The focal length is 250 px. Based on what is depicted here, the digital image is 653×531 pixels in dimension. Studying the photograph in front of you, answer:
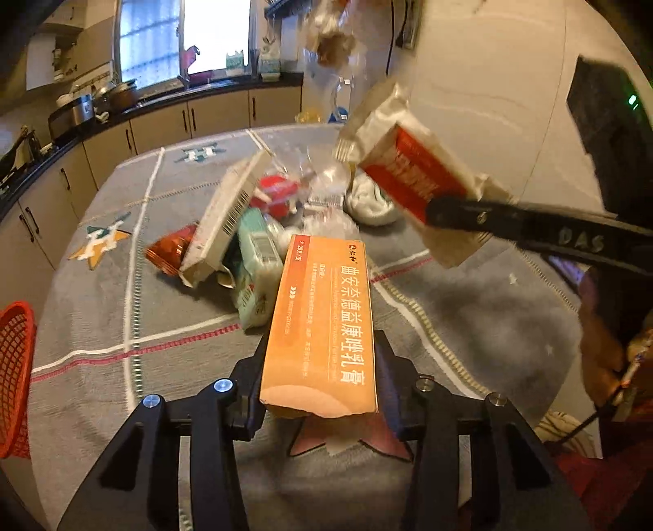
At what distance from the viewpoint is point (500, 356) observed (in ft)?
0.512

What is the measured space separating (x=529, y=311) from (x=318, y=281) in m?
0.224

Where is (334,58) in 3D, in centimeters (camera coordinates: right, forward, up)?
(4.7, 84.4, 98.2)

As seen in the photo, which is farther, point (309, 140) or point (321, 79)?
point (321, 79)

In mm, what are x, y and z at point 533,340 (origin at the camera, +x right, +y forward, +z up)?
(193, 165, -64)

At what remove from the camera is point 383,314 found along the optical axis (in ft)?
0.594

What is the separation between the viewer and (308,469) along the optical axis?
10.4cm

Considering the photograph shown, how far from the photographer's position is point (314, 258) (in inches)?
5.42

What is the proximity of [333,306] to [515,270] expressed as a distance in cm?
24.9

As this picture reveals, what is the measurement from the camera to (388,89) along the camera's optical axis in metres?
0.129

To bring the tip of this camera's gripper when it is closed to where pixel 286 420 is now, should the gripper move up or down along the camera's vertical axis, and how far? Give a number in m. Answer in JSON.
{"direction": "down", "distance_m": 0.050}

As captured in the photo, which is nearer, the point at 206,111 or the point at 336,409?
the point at 336,409

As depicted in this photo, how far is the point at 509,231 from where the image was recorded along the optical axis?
0.090 m

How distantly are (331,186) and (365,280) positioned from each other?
0.492 feet

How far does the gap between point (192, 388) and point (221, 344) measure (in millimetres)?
37

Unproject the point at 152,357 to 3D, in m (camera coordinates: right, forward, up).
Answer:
(-0.120, 0.136, -0.060)

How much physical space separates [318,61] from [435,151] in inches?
46.63

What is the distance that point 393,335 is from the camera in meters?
0.168

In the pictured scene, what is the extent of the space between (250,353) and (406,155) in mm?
156

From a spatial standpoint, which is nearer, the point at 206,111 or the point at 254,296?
the point at 254,296

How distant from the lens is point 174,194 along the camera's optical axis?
290mm

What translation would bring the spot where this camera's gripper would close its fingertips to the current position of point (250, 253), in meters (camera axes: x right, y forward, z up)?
(-0.044, 0.012, 0.045)

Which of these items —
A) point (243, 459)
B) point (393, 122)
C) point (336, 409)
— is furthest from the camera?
point (393, 122)

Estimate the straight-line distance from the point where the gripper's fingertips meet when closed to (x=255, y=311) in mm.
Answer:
47

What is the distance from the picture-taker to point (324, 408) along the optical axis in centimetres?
8.0

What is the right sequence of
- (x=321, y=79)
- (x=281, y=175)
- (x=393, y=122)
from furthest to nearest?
(x=321, y=79), (x=281, y=175), (x=393, y=122)

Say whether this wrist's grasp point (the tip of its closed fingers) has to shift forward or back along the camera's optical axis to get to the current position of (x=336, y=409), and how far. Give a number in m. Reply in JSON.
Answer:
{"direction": "back", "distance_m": 0.050}
